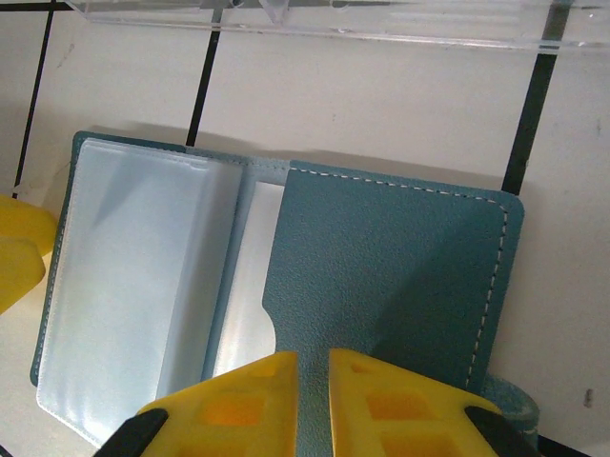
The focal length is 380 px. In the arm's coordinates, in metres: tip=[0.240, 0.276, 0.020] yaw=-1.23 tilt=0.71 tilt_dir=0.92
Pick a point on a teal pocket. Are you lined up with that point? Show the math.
Teal pocket: at (391, 267)
Spot straight below the gripper: (318, 368)
Error right in the image ≈ 0.020 m
Error up in the image ≈ 0.026 m
Image right, in the arm's axes = (cos(yaw), sin(yaw)) = (cos(-1.23), sin(-1.23)) = (0.334, -0.942)
Image up, in the arm's axes = (-sin(yaw), cos(yaw)) = (0.942, 0.334)
Move = error right · image right + error up · image up = 0.020 · (0.334, -0.942) + 0.026 · (0.942, 0.334) = (0.031, -0.010) m
Target = tip + move = (0.240, 0.276) + (0.031, -0.010) = (0.271, 0.266) m
Distance to move = √(0.031² + (-0.010)²) = 0.033 m
Lined up (within 0.02 m)? 0.033 ≥ 0.02, so no
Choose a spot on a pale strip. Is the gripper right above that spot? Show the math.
Pale strip: at (250, 286)
Spot straight below the gripper: (318, 368)
Error right in the image ≈ -0.022 m
Error up in the image ≈ 0.022 m
Image right, in the arm's axes = (cos(yaw), sin(yaw)) = (cos(-1.23), sin(-1.23)) = (0.334, -0.942)
Image up, in the arm's axes = (-sin(yaw), cos(yaw)) = (0.942, 0.334)
Move = error right · image right + error up · image up = -0.022 · (0.334, -0.942) + 0.022 · (0.942, 0.334) = (0.013, 0.028) m
Target = tip + move = (0.240, 0.276) + (0.013, 0.028) = (0.253, 0.304) m
Distance to move = √(0.013² + 0.028²) = 0.031 m
Lined up (within 0.02 m)? 0.031 ≥ 0.02, so no
